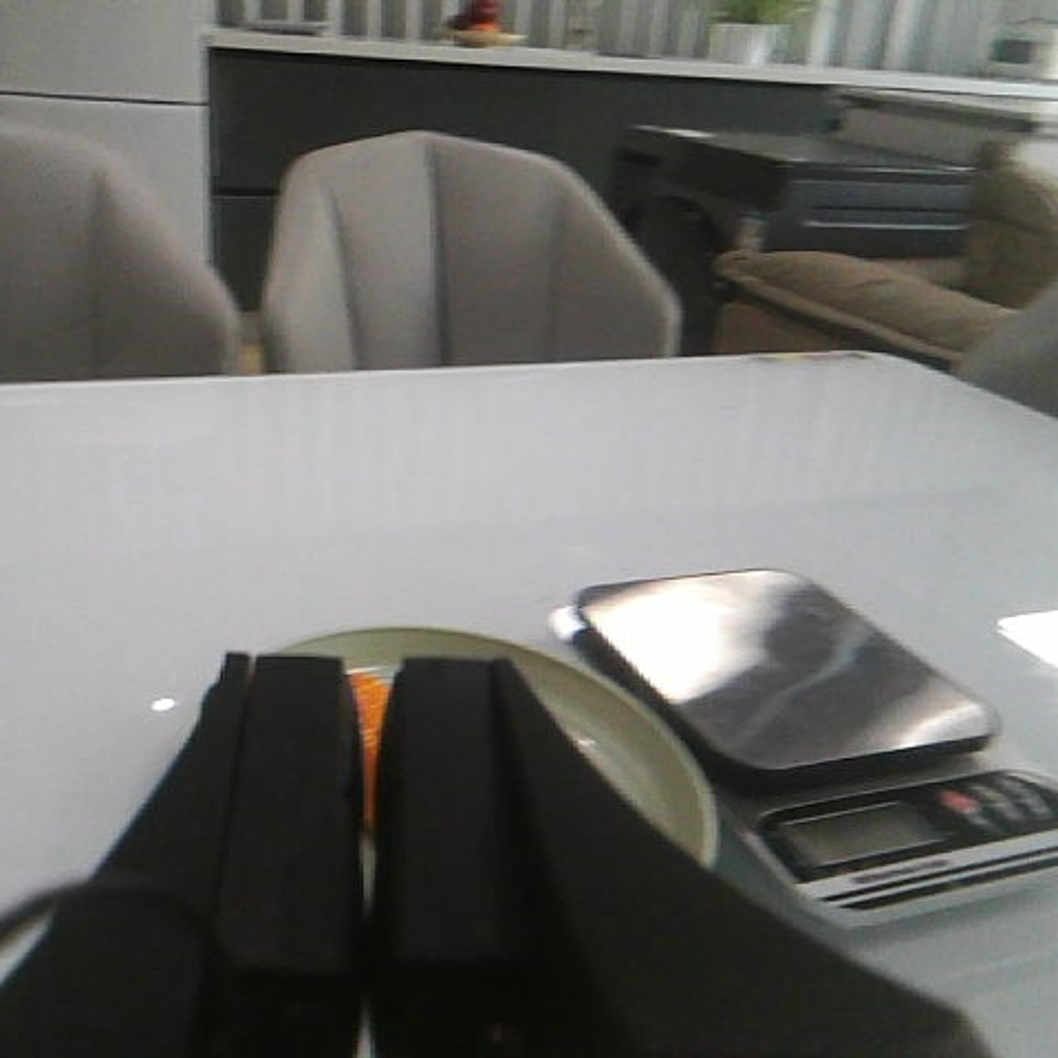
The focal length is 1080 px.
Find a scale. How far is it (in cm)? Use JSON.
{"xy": [851, 765], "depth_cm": 42.1}
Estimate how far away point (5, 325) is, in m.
1.09
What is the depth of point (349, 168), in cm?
121.0
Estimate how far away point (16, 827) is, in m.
0.41
